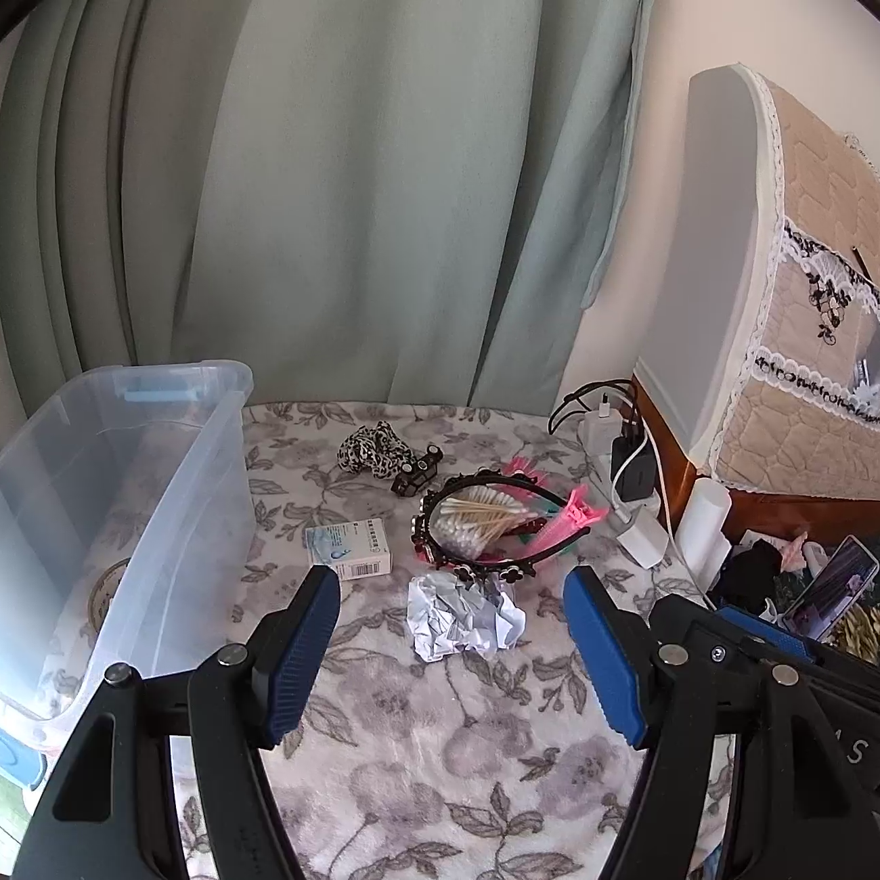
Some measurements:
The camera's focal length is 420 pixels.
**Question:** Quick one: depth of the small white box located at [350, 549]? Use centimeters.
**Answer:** 34.6 centimeters or so.

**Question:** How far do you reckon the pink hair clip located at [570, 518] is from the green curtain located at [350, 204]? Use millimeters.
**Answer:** Somewhere around 387 millimeters.

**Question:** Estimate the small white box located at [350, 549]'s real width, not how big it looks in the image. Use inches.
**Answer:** The small white box located at [350, 549]: about 2.8 inches.

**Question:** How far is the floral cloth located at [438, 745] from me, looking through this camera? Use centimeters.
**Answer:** The camera is 24.4 centimeters from the floral cloth located at [438, 745].

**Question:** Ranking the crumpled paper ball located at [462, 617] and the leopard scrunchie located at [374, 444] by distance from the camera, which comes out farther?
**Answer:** The leopard scrunchie is farther.

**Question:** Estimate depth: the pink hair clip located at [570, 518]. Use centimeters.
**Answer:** Estimated at 33.1 centimeters.

